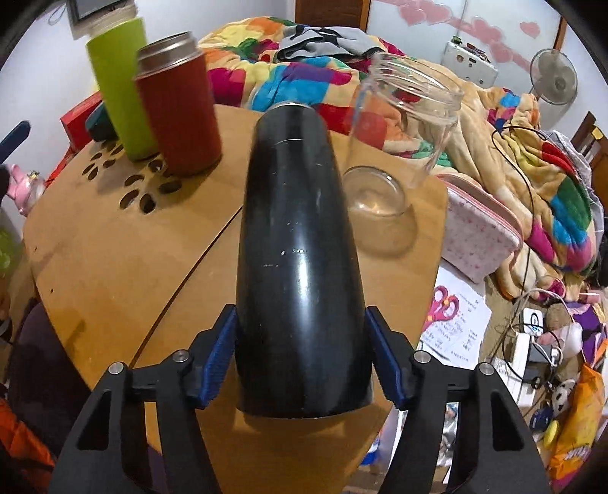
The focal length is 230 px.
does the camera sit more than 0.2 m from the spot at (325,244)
No.
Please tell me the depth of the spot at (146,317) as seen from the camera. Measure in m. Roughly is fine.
0.13 m.
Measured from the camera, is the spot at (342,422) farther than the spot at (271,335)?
Yes.
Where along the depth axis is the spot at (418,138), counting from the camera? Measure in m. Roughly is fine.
0.12 m.
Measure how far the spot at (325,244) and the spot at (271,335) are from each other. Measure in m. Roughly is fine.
0.05 m.
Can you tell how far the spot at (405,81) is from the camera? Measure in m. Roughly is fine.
0.10 m.
